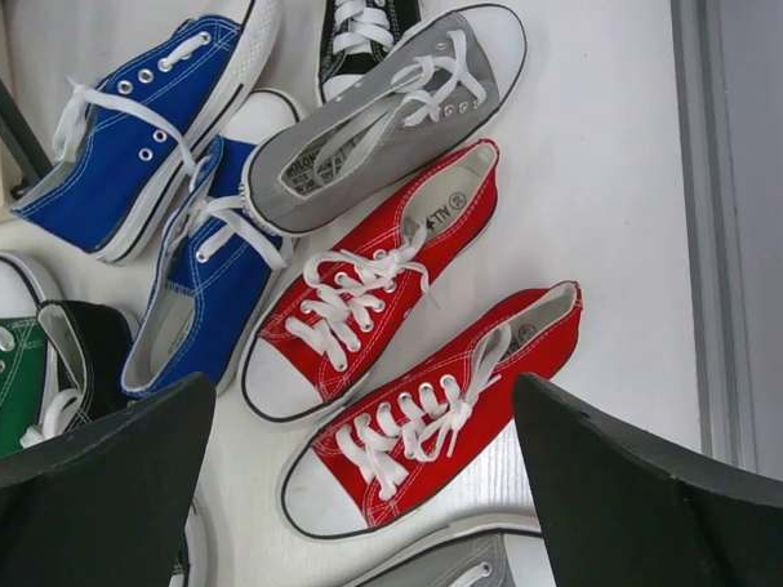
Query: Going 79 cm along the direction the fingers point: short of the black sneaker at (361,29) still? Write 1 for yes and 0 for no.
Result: 0
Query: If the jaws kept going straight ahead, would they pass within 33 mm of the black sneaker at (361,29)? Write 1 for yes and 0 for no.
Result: 1
